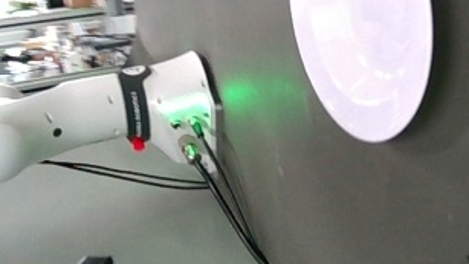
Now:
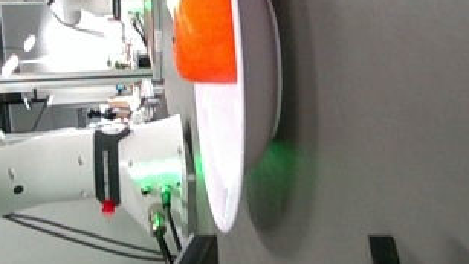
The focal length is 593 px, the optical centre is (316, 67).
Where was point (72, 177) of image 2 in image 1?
[105, 117]
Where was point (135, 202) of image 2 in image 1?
[165, 136]
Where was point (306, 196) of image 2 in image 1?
out of view
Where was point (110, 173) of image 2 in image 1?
[141, 111]
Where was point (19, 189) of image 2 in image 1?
[57, 132]
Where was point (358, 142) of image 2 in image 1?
out of view
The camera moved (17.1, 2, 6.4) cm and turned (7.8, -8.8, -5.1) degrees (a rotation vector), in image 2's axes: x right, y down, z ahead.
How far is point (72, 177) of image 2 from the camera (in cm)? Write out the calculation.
Same point in image 1: (105, 117)
Lens distortion: small
Without the rotation = (105, 117) rotated by (-7.8, 8.8, 5.1) degrees = (193, 181)
Parallax in x = 193 - 72 = 121 px
Pixels from centre = 193 - 316 = -123 px
Depth = (focal length · move right - pixels from centre · move ahead) / parallax = (593 · 17.1 - (-123) · 6.4) / 121 = (10140.3 - (-787.2)) / 121 = 10927.5 / 121 = 90.3 cm
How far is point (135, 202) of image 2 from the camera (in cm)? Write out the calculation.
Same point in image 1: (165, 136)
Lens distortion: small
Without the rotation = (165, 136) rotated by (-7.8, 8.8, 5.1) degrees = (248, 207)
Parallax in x = 248 - 135 = 113 px
Pixels from centre = 248 - 316 = -68 px
Depth = (focal length · move right - pixels from centre · move ahead) / parallax = (593 · 17.1 - (-68) · 6.4) / 113 = (10140.3 - (-435.2)) / 113 = 10575.5 / 113 = 93.6 cm
